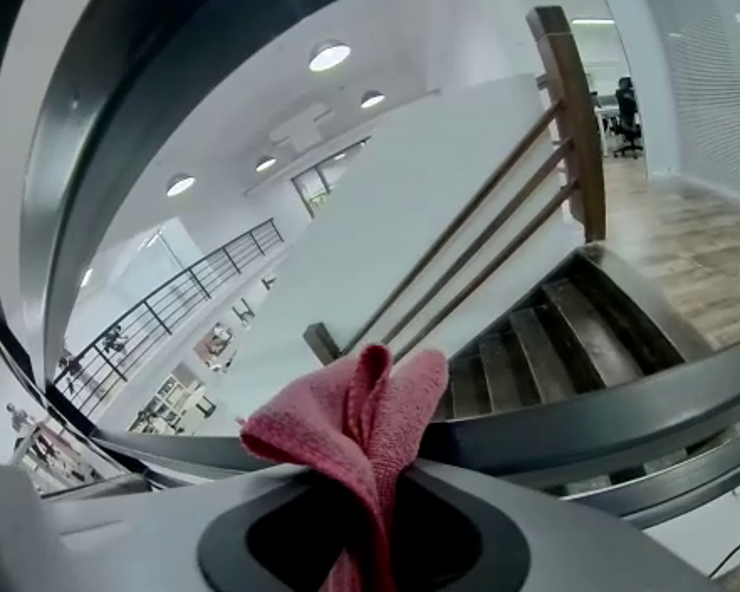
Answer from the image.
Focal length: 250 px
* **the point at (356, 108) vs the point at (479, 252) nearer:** the point at (479, 252)
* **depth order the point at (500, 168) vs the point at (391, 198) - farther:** the point at (391, 198)
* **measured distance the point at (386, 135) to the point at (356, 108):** 5.31 metres
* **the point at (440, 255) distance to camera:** 1.45 metres
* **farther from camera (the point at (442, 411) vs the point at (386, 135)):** the point at (442, 411)
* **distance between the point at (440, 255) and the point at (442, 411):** 0.97 metres
